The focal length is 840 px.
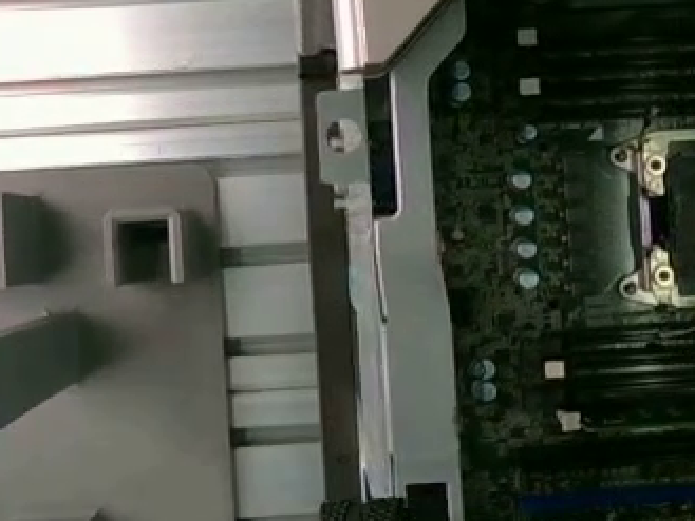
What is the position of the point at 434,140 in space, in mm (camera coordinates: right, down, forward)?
(36, -51, 352)

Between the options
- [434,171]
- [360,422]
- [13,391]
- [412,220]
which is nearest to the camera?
[412,220]

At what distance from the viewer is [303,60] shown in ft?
1.070

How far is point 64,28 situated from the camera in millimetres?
362

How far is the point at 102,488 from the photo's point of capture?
1.197 feet

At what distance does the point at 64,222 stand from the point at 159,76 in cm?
7.7

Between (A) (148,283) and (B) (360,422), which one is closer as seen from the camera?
(B) (360,422)

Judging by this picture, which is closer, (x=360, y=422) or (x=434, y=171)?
(x=360, y=422)

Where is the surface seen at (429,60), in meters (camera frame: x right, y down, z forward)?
(0.021, -0.052, 0.217)

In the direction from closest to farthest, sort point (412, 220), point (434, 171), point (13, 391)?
1. point (412, 220)
2. point (13, 391)
3. point (434, 171)

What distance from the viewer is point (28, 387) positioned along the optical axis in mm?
295

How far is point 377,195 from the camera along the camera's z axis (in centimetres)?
21.9

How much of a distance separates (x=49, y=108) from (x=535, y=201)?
0.707ft

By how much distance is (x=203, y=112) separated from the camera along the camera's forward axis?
1.204 feet

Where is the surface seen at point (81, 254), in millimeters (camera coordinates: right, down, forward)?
(-116, -3, 361)

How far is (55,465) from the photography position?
36.3 centimetres

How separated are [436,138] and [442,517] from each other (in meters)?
0.186

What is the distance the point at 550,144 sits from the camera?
354 mm

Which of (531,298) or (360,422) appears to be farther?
(531,298)

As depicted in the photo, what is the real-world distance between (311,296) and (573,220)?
0.116 metres

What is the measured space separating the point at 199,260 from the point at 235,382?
0.057 m

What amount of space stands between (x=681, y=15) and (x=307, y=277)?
0.195 m

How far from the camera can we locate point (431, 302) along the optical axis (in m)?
0.206
